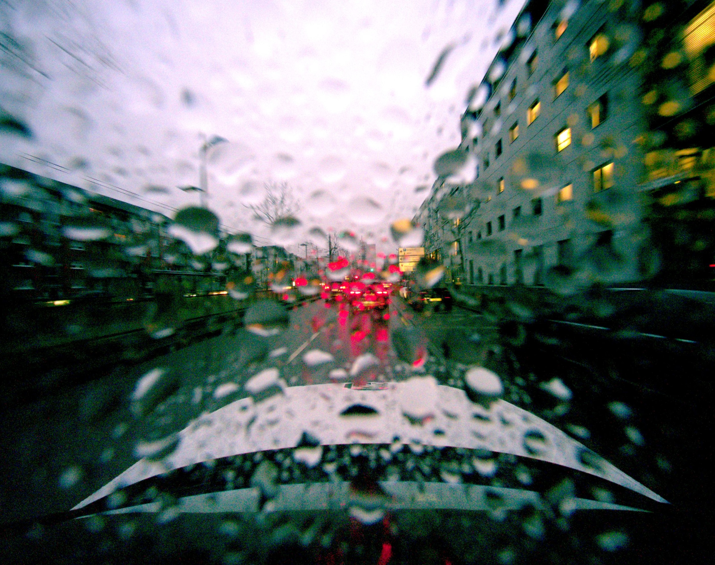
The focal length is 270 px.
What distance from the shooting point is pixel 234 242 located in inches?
1228

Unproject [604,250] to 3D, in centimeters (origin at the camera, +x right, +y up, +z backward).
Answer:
(1329, 164, -1470)

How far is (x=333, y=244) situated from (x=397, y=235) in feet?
48.4

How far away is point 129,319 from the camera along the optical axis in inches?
238

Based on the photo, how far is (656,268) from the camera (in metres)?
13.0

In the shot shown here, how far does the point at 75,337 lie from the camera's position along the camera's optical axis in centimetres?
507

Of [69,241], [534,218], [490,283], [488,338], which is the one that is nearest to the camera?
[488,338]

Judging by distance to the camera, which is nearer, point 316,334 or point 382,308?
point 316,334

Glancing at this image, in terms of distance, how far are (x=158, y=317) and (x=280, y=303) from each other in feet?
30.5

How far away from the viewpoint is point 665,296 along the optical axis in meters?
2.20

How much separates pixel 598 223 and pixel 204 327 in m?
19.1

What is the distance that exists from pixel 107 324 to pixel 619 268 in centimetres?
1955

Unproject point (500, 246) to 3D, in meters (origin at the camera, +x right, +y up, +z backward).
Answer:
(13.12, 3.21, -25.39)

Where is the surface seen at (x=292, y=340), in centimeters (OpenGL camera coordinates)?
(-189, -157, -718)

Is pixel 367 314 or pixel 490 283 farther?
pixel 490 283

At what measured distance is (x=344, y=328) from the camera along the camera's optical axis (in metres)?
11.2

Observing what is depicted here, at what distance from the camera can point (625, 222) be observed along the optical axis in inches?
503

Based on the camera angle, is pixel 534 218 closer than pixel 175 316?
No

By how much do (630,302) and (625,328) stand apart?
25 centimetres

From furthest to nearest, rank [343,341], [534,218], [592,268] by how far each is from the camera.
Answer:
[534,218]
[592,268]
[343,341]

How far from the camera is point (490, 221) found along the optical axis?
28.0 metres

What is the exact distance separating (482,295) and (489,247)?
45.0 ft

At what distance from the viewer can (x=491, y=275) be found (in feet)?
91.9
